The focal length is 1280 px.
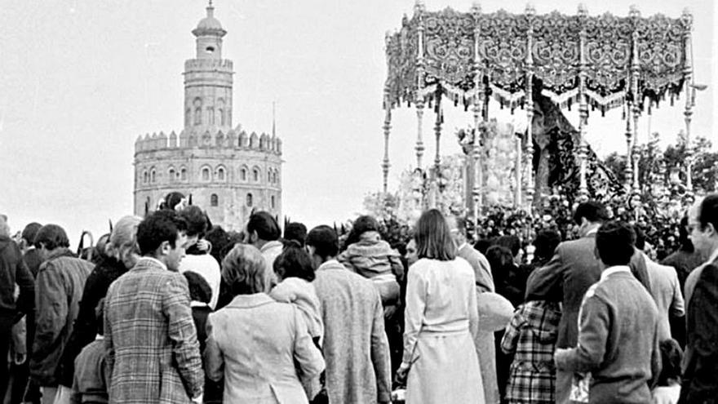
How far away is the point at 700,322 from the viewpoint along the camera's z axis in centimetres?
634

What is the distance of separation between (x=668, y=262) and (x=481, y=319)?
6.00 feet

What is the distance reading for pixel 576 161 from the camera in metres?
25.9

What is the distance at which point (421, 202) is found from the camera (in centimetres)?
2475

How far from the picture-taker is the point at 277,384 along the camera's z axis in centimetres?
773

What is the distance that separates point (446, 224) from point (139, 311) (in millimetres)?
2983

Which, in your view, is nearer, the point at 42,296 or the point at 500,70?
the point at 42,296

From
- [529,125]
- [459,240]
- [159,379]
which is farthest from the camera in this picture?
[529,125]

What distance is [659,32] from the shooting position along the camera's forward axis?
82.5 feet

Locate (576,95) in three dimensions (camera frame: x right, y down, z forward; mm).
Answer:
(4320, -2107, 25359)

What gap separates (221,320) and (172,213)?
2.38 ft

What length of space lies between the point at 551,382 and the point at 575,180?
57.0 ft

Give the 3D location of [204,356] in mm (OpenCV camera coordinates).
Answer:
(-933, 931, 7703)

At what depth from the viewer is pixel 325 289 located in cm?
919

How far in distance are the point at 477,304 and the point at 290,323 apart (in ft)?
9.33

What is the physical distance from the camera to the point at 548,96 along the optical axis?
25.8 meters

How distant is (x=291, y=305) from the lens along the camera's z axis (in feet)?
25.9

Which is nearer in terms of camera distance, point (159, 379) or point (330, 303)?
point (159, 379)

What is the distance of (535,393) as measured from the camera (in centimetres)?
897

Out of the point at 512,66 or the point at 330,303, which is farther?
the point at 512,66

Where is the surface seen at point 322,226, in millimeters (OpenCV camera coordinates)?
(-267, 180, 9391)

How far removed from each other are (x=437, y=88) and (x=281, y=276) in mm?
16688

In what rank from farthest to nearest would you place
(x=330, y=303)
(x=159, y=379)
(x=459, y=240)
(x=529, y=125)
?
1. (x=529, y=125)
2. (x=459, y=240)
3. (x=330, y=303)
4. (x=159, y=379)
